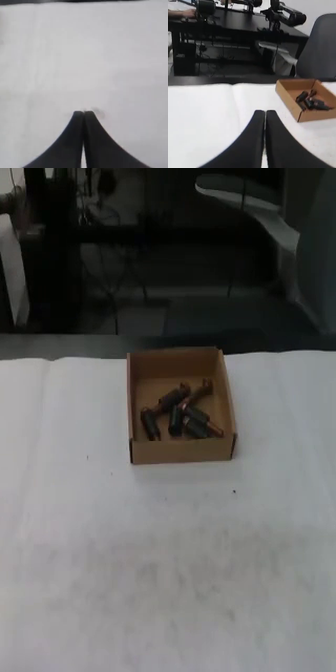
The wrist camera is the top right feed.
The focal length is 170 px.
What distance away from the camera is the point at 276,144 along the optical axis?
0.250 ft

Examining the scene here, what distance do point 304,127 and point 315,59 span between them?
84.4 cm

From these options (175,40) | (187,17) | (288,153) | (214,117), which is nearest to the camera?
(288,153)

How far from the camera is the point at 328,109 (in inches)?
19.20

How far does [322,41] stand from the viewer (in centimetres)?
114.7

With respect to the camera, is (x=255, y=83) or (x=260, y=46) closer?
(x=255, y=83)

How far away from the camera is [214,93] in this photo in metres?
0.501

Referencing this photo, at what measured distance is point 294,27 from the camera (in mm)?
1736

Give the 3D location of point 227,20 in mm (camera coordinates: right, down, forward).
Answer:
(-201, -525, 1436)

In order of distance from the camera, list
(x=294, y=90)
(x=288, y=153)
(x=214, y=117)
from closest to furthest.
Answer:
(x=288, y=153), (x=214, y=117), (x=294, y=90)

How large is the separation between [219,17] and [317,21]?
819 millimetres

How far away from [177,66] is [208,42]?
1.429 meters

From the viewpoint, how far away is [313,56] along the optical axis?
3.916 ft

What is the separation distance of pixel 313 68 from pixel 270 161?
116.4cm

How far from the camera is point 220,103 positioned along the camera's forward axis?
18.25 inches

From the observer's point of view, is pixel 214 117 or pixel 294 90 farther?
pixel 294 90

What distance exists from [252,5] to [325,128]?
1747 mm

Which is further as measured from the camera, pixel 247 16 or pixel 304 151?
pixel 247 16

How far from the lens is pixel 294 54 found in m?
1.572

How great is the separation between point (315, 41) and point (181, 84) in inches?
39.39

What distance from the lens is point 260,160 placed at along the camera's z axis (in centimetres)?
6.4

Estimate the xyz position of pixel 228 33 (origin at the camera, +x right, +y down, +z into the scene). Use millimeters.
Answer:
(-171, -368, 1258)

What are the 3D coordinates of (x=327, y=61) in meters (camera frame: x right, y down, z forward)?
(0.477, -0.143, 1.066)
